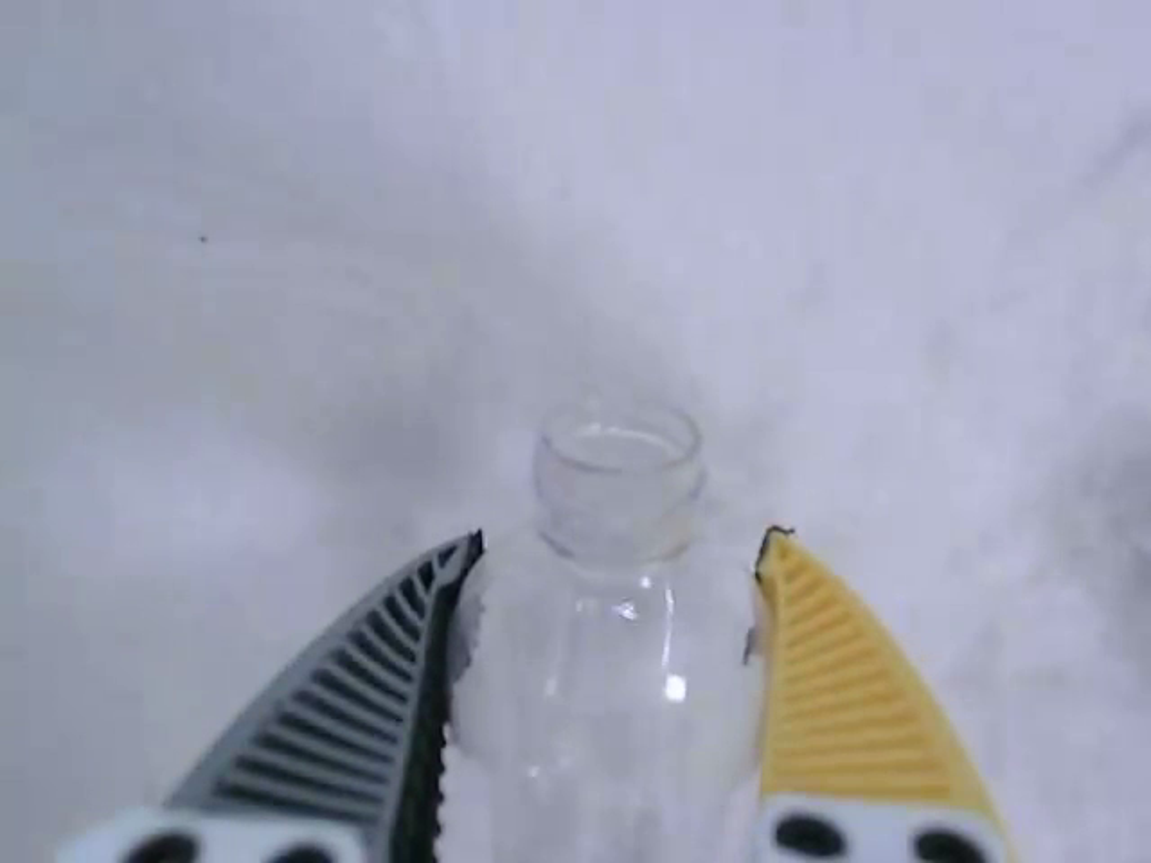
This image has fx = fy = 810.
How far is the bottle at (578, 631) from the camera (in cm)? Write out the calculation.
Real size ≈ 5.1 cm
Opposite edges: (452, 631), (761, 631)
Size in the image = 761 - 452 = 309 px
Distance from the camera = focal length × real size / size in the image = 810 × 5.1 / 309 = 13.4 cm
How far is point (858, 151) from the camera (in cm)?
12.4
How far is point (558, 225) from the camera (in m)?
0.127
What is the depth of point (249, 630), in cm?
14.5
